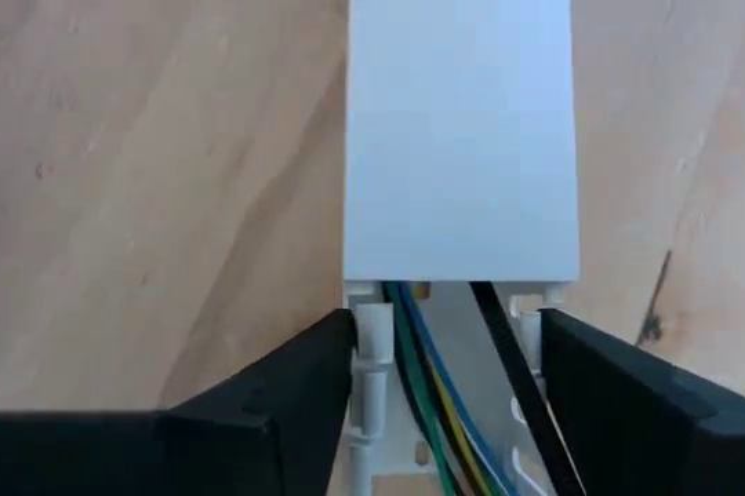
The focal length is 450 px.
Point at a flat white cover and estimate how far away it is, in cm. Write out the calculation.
Pixel: (460, 138)
Edges: (346, 141), (574, 141)
Size in pixels = 574 - 346 = 228 px
Real size ≈ 5.0 cm
Distance from the camera = focal length × real size / size in pixels = 450 × 5.0 / 228 = 9.9 cm
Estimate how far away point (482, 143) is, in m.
0.097
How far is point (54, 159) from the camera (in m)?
0.132
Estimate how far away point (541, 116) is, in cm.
9.8
